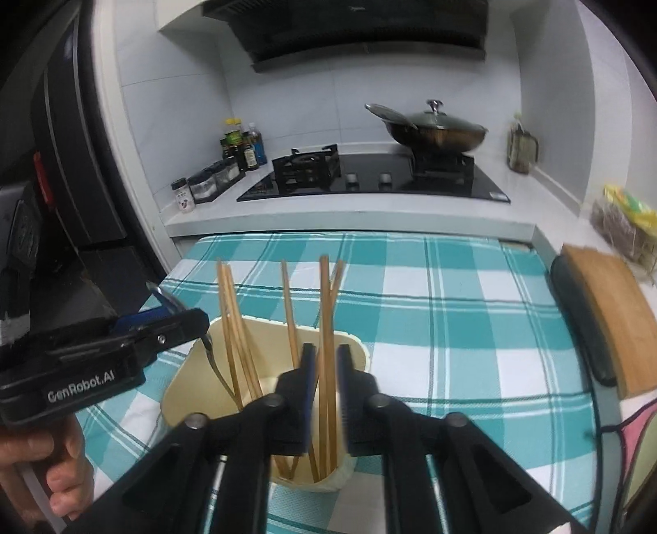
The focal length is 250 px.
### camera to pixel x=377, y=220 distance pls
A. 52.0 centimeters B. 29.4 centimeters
A

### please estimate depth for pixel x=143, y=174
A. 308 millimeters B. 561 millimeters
B

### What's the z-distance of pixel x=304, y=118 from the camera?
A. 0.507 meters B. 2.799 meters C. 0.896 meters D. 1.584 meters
C

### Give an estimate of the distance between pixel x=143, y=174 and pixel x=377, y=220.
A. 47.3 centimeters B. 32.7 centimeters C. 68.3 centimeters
C

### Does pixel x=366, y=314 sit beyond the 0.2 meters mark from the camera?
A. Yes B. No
A

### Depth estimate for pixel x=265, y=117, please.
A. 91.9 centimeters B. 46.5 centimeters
A

